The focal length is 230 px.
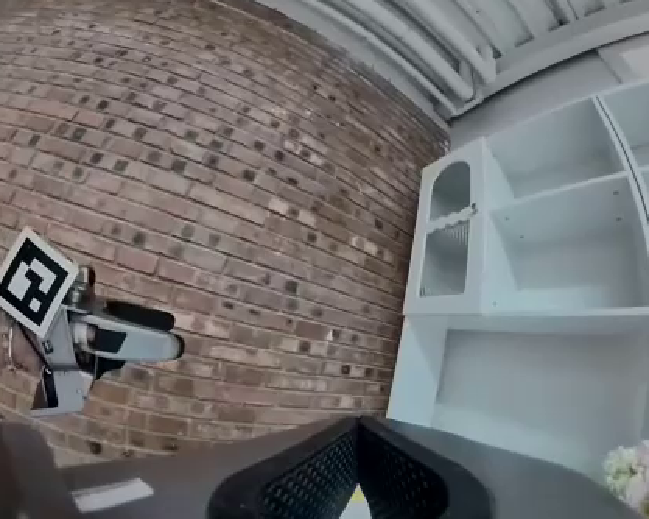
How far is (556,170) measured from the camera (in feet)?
2.008

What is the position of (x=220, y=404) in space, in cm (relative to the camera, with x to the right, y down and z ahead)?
(-31.1, 39.5, 57.0)

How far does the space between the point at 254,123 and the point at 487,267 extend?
2.857 feet

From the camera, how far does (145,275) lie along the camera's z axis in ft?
1.852

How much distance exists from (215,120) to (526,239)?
1102 millimetres

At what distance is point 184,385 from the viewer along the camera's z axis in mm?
544

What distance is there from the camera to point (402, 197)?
3.418ft

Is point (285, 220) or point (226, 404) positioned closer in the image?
point (226, 404)

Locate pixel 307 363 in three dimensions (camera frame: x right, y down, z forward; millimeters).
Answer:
(-62, 333, 709)

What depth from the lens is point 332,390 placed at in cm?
72.3

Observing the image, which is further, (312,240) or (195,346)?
(312,240)

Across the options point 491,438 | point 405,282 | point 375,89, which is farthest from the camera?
point 375,89

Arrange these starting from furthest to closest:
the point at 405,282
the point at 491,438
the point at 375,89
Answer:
the point at 375,89 > the point at 405,282 > the point at 491,438

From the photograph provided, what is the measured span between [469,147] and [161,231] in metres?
1.025

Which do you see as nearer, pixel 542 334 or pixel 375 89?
pixel 542 334

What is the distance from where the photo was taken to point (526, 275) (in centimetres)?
61.6

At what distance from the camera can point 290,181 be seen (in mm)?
806

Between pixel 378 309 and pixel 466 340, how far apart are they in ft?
1.244

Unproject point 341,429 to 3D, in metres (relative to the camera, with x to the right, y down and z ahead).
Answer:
(0.005, 0.072, 0.083)

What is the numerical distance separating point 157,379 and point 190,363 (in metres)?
0.100

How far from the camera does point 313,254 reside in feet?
2.607

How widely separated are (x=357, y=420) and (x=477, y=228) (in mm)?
687

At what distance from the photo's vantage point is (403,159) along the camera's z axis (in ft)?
3.609
